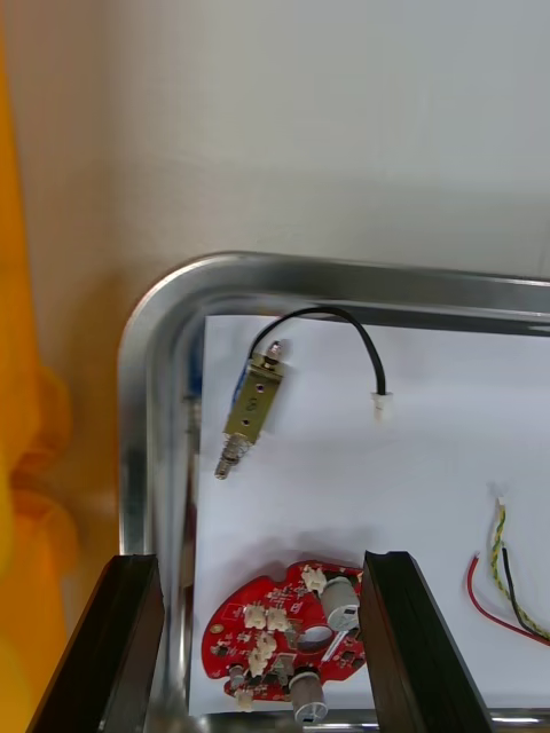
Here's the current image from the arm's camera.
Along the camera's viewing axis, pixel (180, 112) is 6 in out.
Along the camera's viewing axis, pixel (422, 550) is 8 in out.
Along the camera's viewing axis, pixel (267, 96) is 6 in out.
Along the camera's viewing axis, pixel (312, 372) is 7 in out.
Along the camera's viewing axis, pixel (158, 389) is 6 in out.
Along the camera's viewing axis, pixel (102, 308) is 7 in out.
